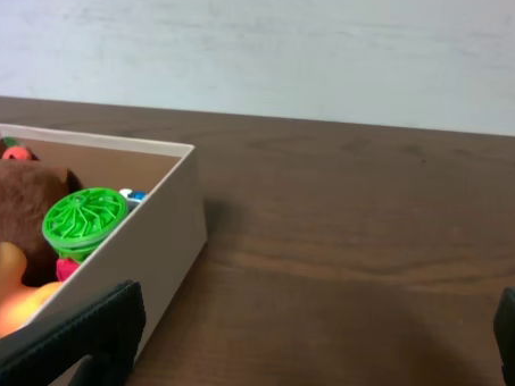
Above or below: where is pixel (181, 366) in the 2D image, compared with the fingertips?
below
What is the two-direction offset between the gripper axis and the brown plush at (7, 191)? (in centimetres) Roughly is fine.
22 centimetres to the left / 4 centimetres down
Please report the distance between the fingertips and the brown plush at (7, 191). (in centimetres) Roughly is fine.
27 centimetres
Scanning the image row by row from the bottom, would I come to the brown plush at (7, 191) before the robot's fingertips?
no
